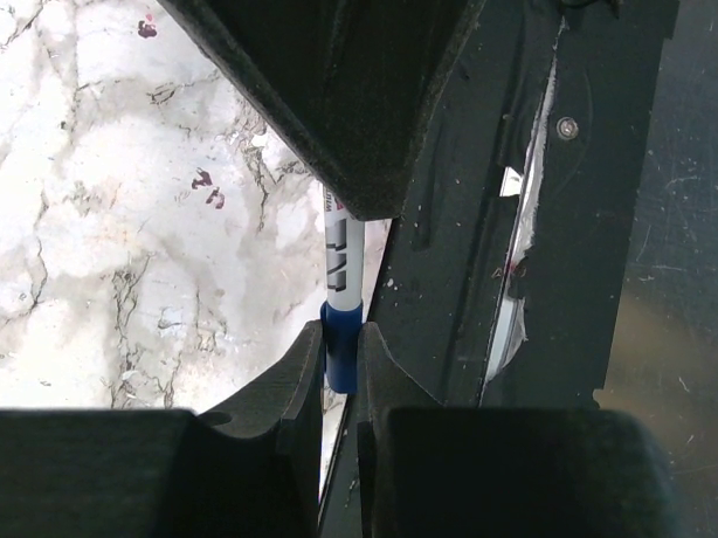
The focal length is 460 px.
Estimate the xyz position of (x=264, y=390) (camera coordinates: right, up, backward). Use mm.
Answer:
(-18, -24, -90)

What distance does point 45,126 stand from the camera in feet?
0.698

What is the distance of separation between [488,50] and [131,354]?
0.766 feet

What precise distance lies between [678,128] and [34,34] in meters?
0.331

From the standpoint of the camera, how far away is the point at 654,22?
9.93 inches

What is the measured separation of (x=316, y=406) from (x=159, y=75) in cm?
18.8

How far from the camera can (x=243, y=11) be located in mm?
63

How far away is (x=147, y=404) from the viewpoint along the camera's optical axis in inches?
8.10

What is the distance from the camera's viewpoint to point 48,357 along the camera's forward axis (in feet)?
0.666

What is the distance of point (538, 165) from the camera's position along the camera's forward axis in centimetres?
23.7

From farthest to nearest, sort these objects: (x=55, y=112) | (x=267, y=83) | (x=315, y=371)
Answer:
(x=55, y=112) > (x=315, y=371) > (x=267, y=83)

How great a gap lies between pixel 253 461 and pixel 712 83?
317mm

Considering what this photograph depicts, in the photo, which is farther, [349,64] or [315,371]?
[315,371]

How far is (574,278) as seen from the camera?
232mm

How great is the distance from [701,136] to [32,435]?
314mm

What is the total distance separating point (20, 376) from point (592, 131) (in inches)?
11.88

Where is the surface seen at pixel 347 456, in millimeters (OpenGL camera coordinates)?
(-5, -88, -214)

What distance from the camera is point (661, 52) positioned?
0.251m

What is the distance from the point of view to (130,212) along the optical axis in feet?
0.700

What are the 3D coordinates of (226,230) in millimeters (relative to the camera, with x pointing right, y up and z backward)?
(-63, 18, -217)

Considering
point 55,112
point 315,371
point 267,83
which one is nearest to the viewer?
point 267,83

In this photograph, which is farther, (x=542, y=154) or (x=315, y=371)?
(x=542, y=154)

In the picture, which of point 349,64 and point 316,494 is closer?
point 349,64
